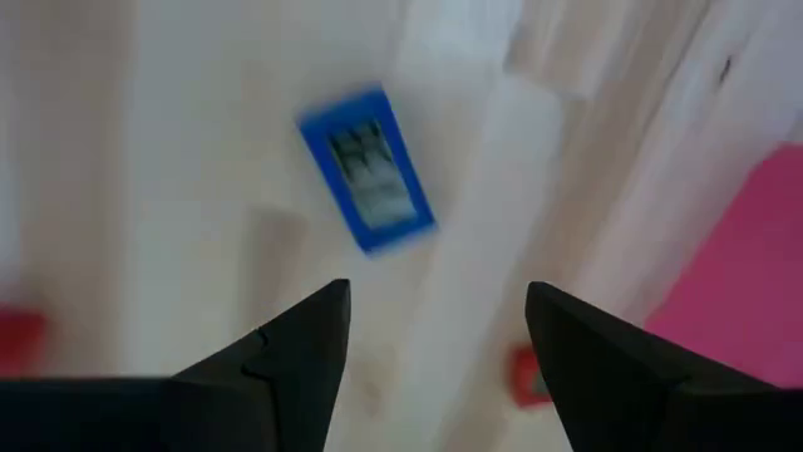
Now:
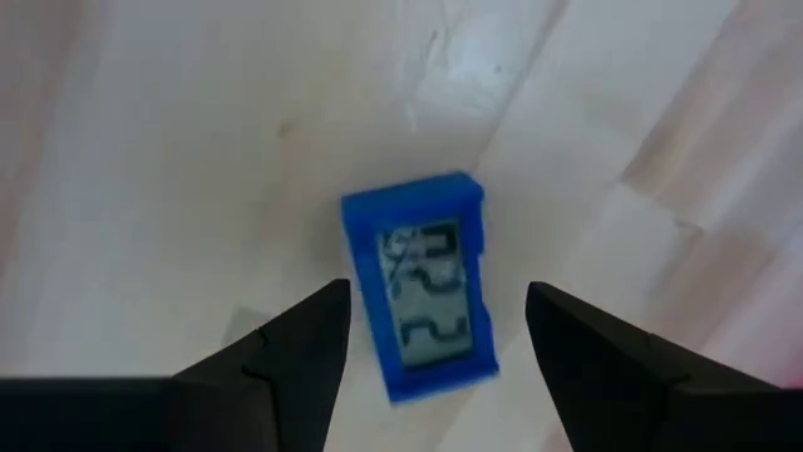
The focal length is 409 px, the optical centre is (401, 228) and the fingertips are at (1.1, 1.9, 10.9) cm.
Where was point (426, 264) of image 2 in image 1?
[365, 155]
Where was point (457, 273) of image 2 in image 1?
[389, 159]
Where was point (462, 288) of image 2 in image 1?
[396, 171]
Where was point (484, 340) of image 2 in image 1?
[424, 209]
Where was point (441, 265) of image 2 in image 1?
[375, 154]
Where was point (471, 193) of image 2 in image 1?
[381, 100]
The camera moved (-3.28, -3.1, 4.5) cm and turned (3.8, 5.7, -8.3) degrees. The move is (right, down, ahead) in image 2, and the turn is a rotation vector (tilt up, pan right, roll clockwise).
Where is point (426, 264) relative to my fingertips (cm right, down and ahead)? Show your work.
Same point in image 1: (365, 155)
Lens distortion: small
With the camera's turn undone = (365, 155) rotated by (-3.8, -5.7, 8.3) degrees = (333, 175)
Disparity in x = 333 - 426 = -93 px
Pixels from centre = 333 - 401 = -68 px
Depth = (focal length * move right - pixels from centre * move ahead) / disparity = (409 * (-3.28) - (-68) * 4.5) / (-93) = (-1341.52 - (-306)) / (-93) = -1035.52 / (-93) = 11.1 cm
Right of the camera = (x - centre x) * depth / focal length = (426 - 401) * 11.1 / 409 = 0.7 cm
Down from the camera = (y - centre y) * depth / focal length = (264 - 228) * 11.1 / 409 = 1.0 cm
Offset = (right, down, depth) - fingertips = (0.7, 1.0, 11.1) - (1.1, 1.9, 10.9) = (-0.4, -0.9, 0.2) cm
Would the fingertips close on that exact spot? yes
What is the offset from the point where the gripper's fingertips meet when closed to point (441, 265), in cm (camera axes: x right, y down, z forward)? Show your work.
Same point in image 1: (375, 154)
Lens distortion: small
With the camera's turn undone = (375, 154) rotated by (-3.8, -5.7, 8.3) degrees = (343, 175)
Disparity in x = 343 - 441 = -98 px
Pixels from centre = 343 - 401 = -58 px
Depth = (focal length * move right - pixels from centre * move ahead) / disparity = (409 * (-3.28) - (-58) * 4.5) / (-98) = (-1341.52 - (-261)) / (-98) = -1080.52 / (-98) = 11.0 cm
Right of the camera = (x - centre x) * depth / focal length = (441 - 401) * 11.0 / 409 = 1.1 cm
Down from the camera = (y - centre y) * depth / focal length = (265 - 228) * 11.0 / 409 = 1.0 cm
Offset = (right, down, depth) - fingertips = (1.1, 1.0, 11.0) - (1.1, 1.9, 10.9) = (0.0, -0.9, 0.1) cm
Would the fingertips close on that exact spot? yes
